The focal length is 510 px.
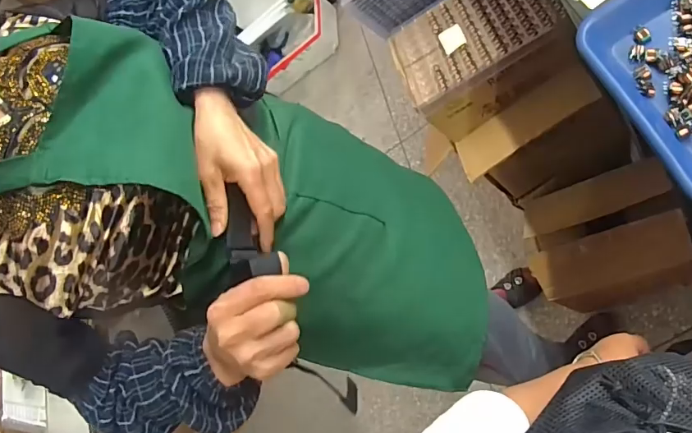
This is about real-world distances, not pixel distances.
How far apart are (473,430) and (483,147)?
679 mm

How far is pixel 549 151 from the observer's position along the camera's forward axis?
1.02m

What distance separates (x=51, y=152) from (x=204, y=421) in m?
0.25

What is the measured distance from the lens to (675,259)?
73.6cm

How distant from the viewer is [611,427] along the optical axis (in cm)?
28.0

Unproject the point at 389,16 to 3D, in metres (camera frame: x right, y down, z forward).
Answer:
(0.075, -0.421, 1.009)

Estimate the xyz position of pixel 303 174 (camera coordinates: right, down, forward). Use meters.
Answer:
(-0.041, -0.039, 0.480)

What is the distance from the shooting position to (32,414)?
1.58 metres

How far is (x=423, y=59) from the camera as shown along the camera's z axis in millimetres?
906

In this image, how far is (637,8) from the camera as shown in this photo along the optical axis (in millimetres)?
428

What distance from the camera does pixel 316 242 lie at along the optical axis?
49.3 cm

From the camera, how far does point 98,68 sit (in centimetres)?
38.9

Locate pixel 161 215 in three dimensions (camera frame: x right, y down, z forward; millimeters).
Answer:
(-157, -2, 405)

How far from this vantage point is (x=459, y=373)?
0.61m
